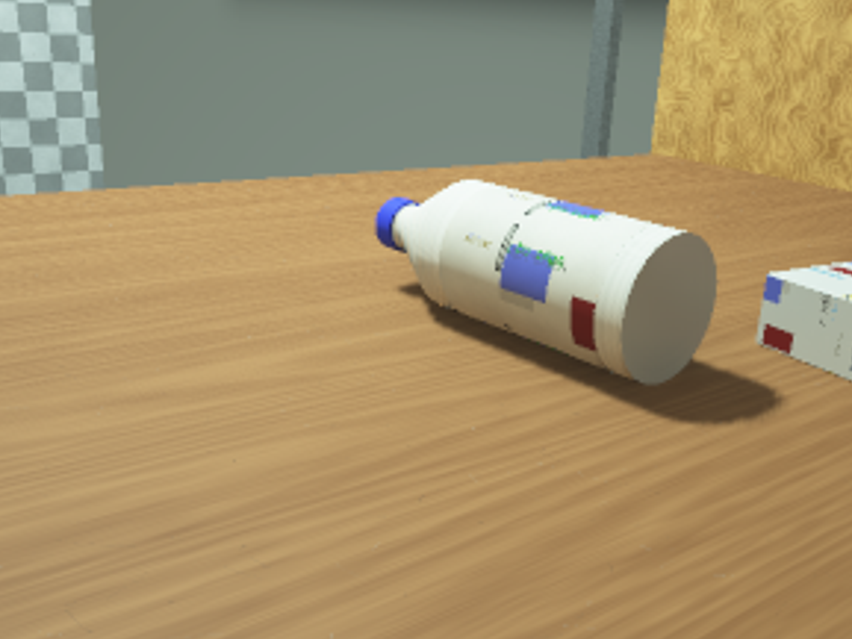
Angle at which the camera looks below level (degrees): 18 degrees
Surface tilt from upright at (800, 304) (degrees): 1 degree
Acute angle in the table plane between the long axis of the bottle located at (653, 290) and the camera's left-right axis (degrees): 50 degrees
